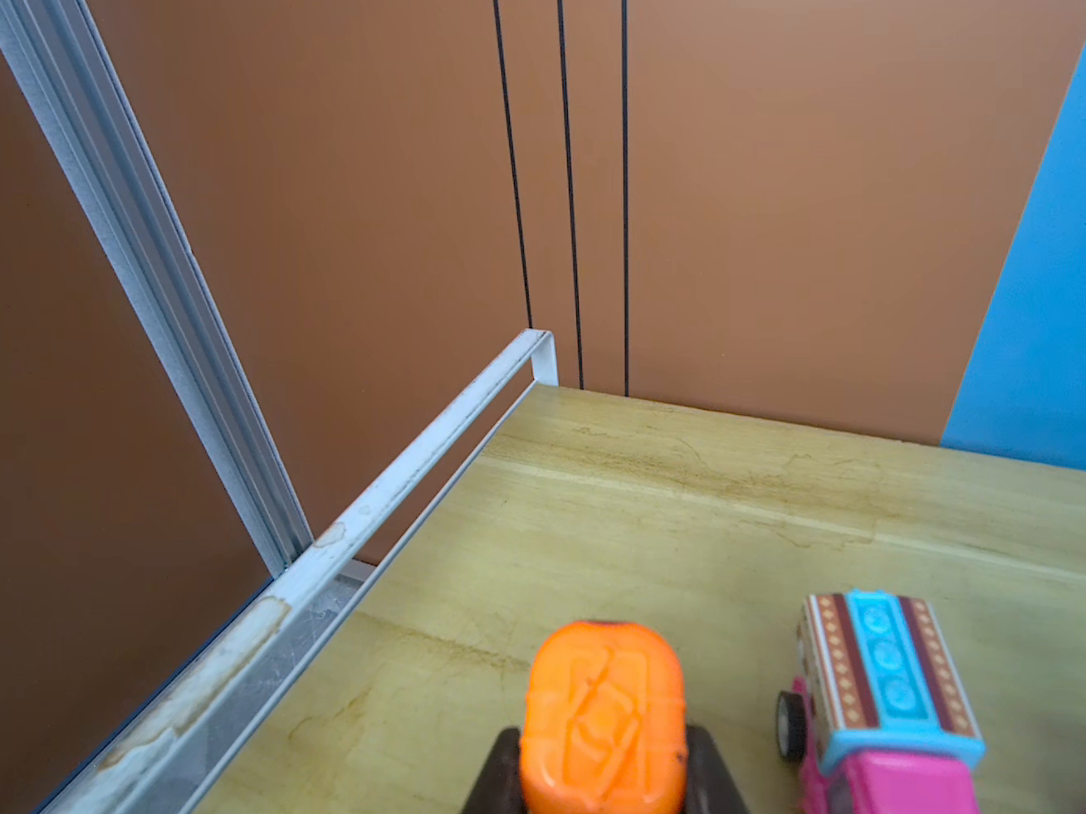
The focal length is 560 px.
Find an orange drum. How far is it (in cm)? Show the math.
Location: (604, 707)
Opposite edges: (524, 730), (685, 738)
Apparent span = √((685 - 524)² + (738 - 730)²) = 161 px
Physical span ≈ 2.1 cm
Depth = focal length · physical span / apparent span = 560 · 2.1 / 161 = 7.3 cm
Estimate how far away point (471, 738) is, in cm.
12.9
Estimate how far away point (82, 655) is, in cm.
48.7
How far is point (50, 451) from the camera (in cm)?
44.2
